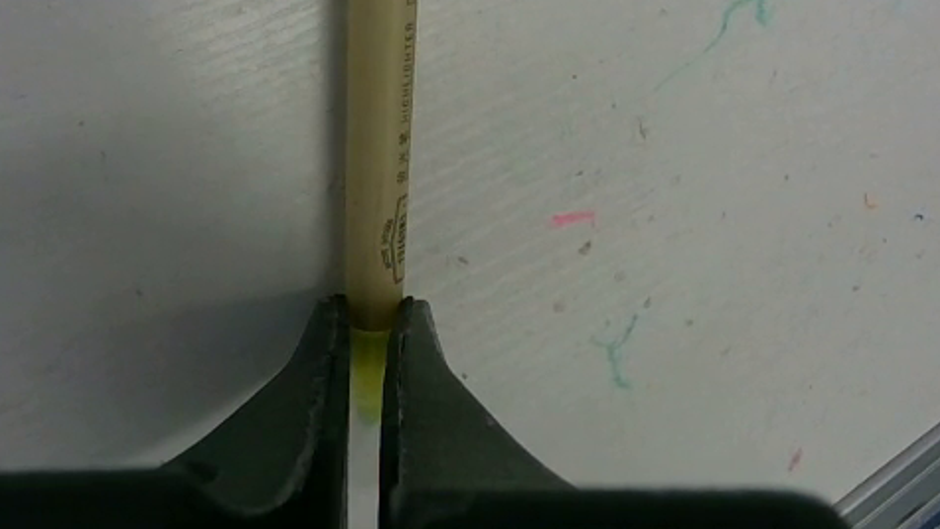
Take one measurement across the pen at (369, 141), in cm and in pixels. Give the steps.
Actual span: about 1.1 cm
Opposite edges: (346, 141), (409, 141)
Span in the image = 409 - 346 = 63 px
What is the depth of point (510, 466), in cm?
7.6
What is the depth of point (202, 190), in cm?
12.9
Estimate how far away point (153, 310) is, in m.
0.133
